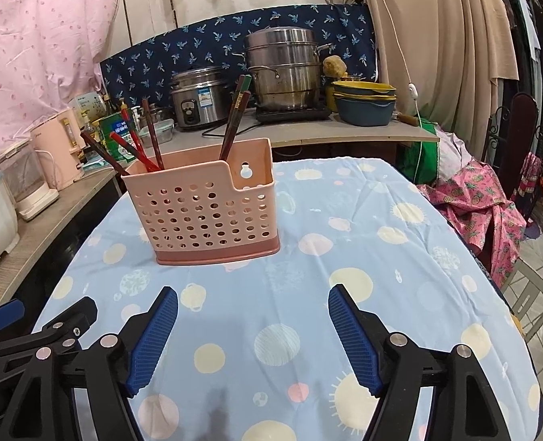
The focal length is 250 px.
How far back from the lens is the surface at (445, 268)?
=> The camera is 0.274 m from the surface at (445, 268).
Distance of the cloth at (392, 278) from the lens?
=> Close to 0.278 m.
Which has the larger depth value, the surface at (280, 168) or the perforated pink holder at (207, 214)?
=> It's the surface at (280, 168).
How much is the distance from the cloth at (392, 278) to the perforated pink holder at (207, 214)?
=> The distance is about 0.241 m.
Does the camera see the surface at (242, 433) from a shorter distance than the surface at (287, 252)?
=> Yes.
